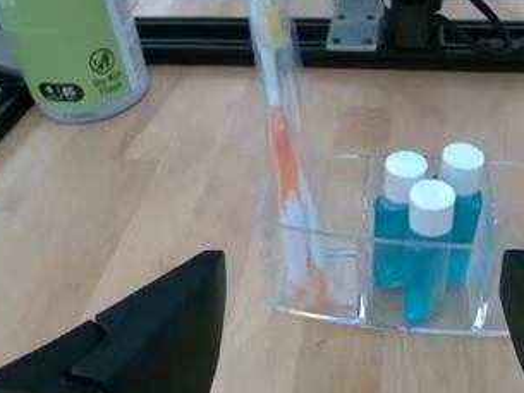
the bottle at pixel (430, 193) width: 1 in
